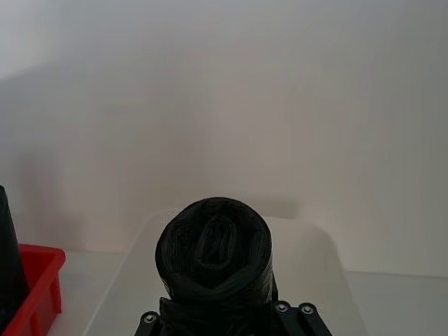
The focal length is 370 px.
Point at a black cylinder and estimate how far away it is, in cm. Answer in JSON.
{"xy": [213, 254], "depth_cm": 12.4}
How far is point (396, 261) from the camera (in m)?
0.49
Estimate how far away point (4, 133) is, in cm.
44.9
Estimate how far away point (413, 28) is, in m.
0.38
